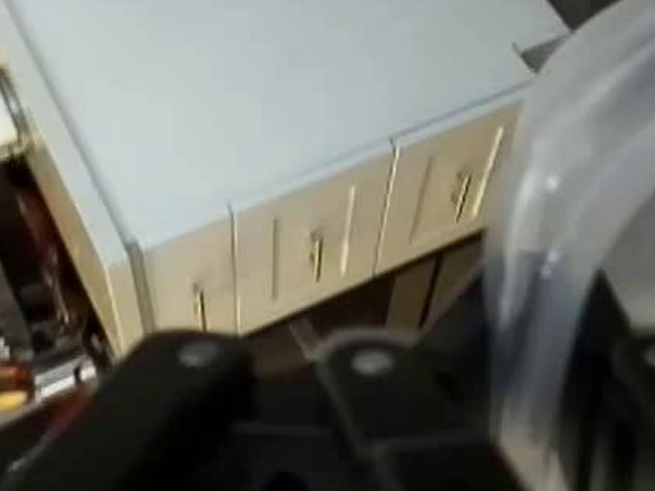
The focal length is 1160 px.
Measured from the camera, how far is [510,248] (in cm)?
14.3

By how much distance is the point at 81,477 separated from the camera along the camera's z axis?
10.5 centimetres

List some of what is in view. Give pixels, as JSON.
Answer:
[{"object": "clear plastic container", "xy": [565, 160]}]

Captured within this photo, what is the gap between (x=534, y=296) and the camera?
0.461ft

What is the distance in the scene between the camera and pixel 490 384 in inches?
4.91

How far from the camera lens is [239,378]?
0.123m

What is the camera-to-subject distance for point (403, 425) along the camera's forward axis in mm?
116

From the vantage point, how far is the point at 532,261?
0.458ft
